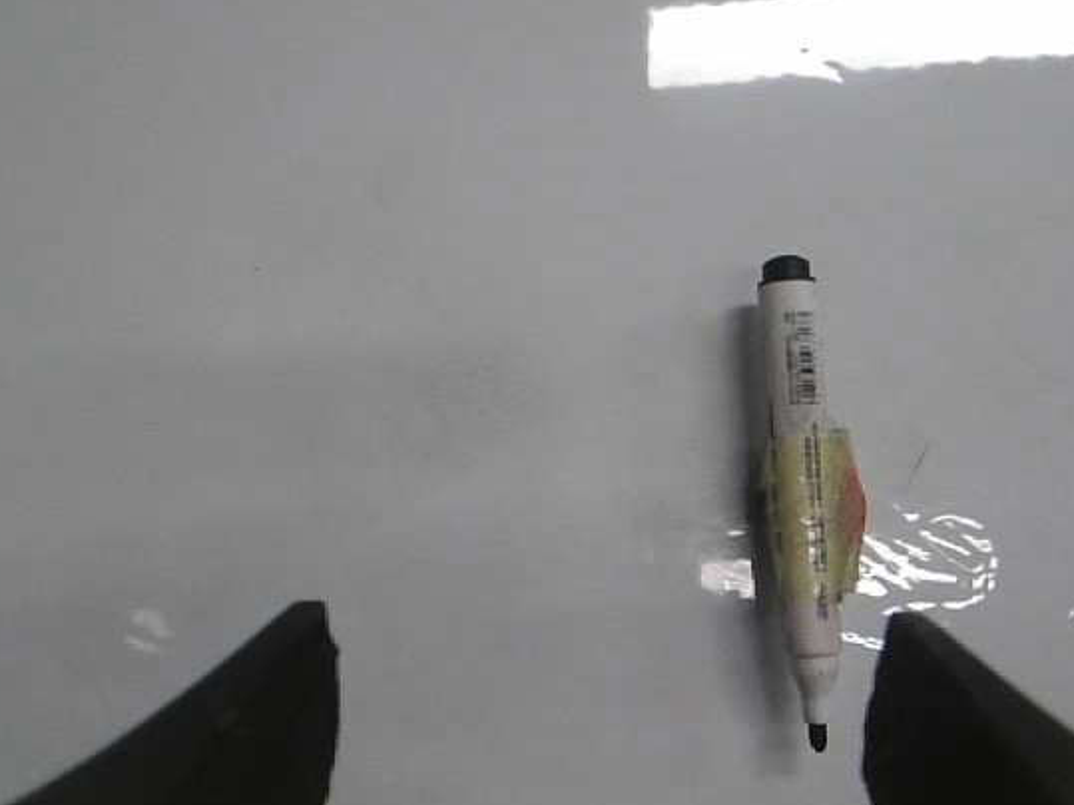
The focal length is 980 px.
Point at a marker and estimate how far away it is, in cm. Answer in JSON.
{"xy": [815, 507], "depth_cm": 25.6}
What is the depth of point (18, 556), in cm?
27.6
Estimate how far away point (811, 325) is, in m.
0.260
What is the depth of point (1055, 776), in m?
0.080
